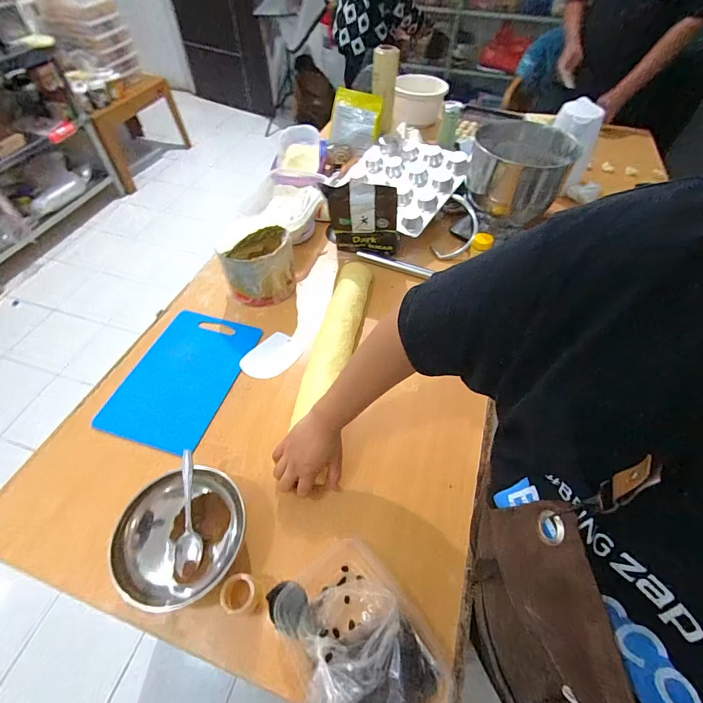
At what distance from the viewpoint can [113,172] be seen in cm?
204.1

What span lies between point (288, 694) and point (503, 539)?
0.375 m

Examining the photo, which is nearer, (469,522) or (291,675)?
(291,675)

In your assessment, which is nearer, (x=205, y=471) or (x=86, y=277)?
(x=205, y=471)

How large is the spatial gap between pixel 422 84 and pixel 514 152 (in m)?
0.624

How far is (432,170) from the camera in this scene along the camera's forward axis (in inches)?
36.91

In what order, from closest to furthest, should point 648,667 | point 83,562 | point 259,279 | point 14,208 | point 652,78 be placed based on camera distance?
point 648,667 → point 83,562 → point 259,279 → point 652,78 → point 14,208

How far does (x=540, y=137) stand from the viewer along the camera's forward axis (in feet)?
2.821

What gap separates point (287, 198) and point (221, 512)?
79.1cm

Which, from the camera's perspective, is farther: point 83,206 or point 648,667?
point 83,206

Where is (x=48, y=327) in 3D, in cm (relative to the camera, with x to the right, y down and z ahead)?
(-135.3, -10.5, 161.2)

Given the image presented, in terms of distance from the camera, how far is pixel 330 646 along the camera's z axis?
1.379 feet

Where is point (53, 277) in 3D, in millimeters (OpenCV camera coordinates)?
(-1464, -365, 1772)

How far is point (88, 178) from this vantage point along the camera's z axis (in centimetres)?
194.3

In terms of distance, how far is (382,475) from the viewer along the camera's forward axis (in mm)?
588

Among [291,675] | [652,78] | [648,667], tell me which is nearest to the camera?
[648,667]

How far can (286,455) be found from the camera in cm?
54.1

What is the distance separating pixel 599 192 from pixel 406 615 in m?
1.182

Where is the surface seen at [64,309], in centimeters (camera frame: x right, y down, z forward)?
(-133.1, -19.5, 167.3)

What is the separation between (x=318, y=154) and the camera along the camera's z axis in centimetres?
108.0

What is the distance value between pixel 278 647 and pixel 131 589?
0.644ft

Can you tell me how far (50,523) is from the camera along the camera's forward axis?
1.715 ft

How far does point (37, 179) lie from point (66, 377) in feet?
3.450
